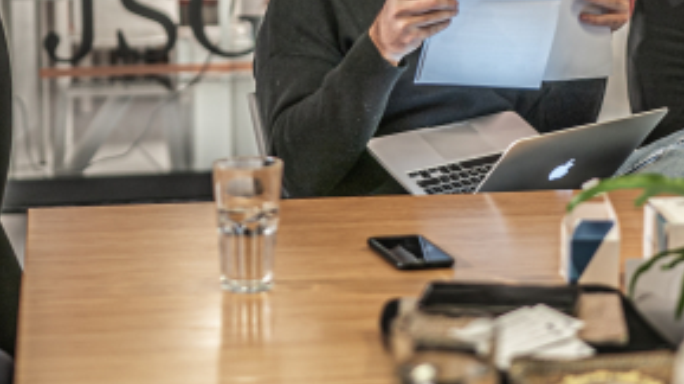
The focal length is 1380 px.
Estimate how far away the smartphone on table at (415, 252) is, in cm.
154.3
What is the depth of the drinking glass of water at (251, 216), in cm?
143.5
